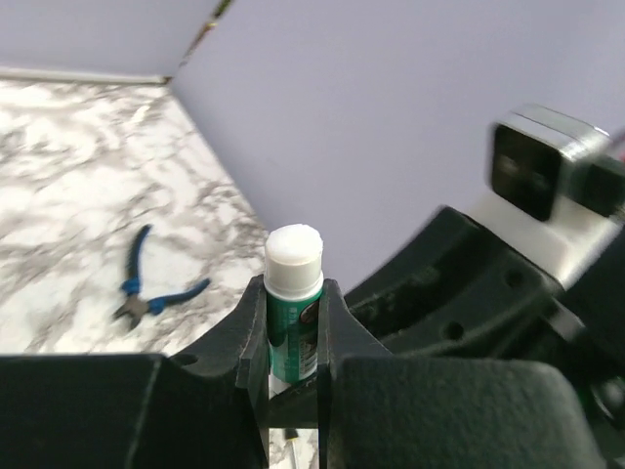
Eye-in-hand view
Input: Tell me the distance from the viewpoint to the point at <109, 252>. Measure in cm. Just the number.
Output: 47.7
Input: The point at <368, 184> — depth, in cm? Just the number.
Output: 68.2
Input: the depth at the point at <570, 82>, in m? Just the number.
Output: 0.527
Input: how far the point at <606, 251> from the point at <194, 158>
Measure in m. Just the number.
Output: 0.644
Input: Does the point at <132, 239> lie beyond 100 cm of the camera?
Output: No.
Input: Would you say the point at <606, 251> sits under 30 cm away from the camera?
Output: Yes.
